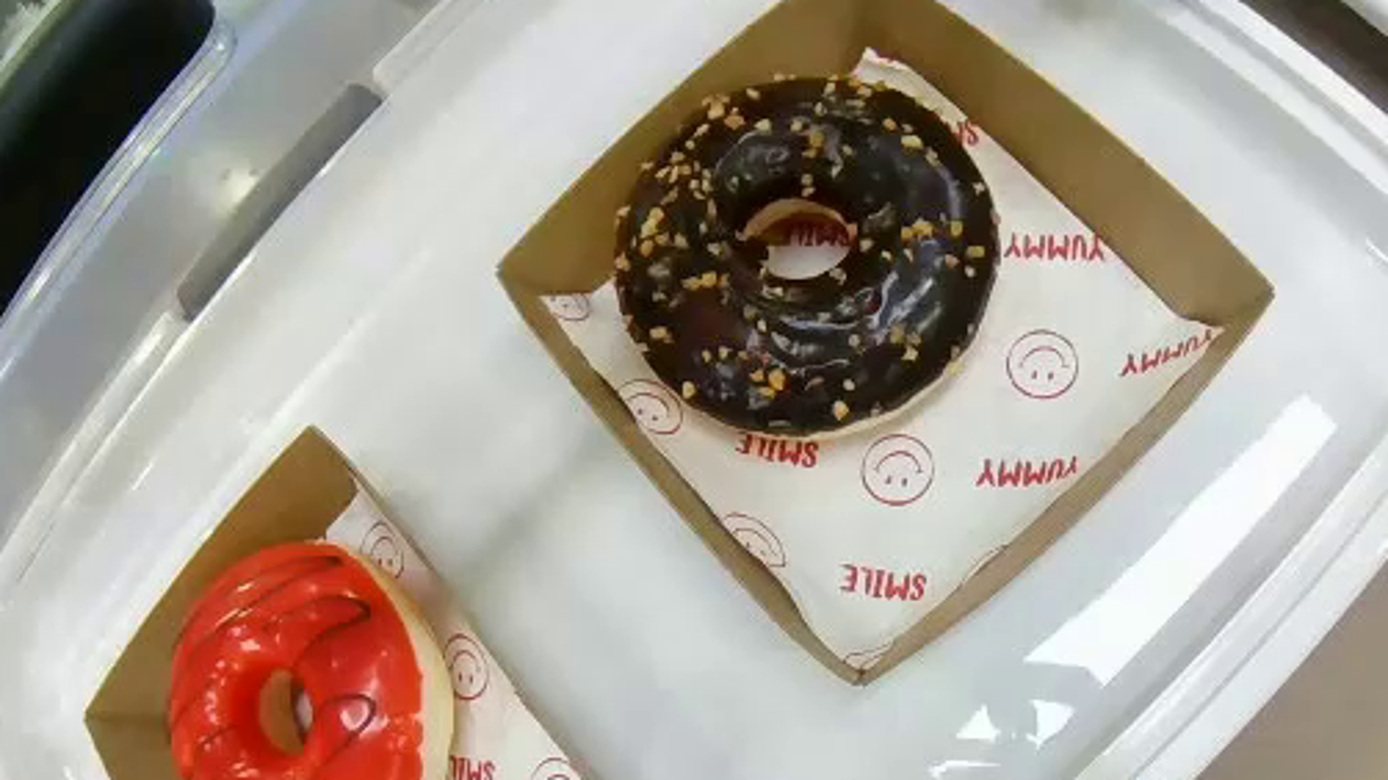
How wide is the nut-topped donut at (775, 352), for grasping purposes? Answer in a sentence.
The span of the nut-topped donut at (775, 352) from edge to edge is 3.7 inches.
